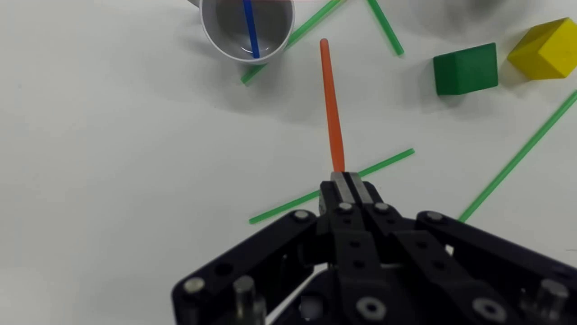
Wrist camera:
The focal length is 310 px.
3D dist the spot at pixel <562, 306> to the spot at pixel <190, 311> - 9.9 centimetres
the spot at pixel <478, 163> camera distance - 43.4 centimetres
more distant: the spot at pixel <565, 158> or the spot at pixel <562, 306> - the spot at pixel <565, 158>
